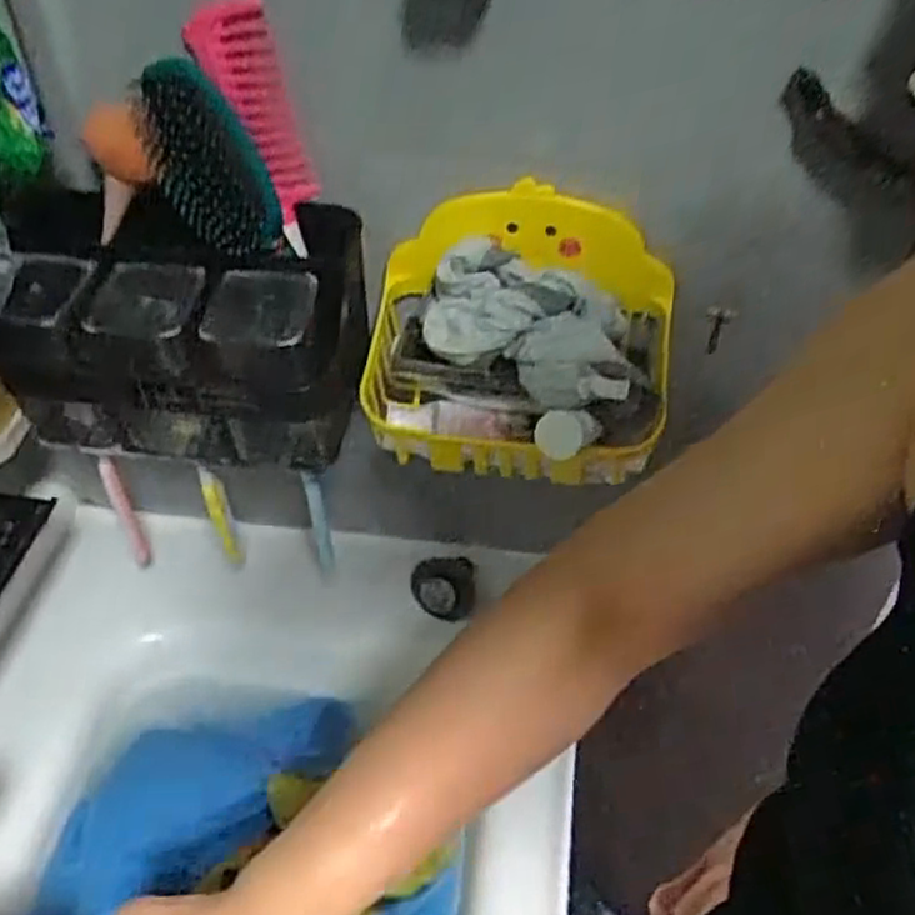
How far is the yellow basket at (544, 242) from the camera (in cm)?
58.8
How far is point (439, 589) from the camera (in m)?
0.765
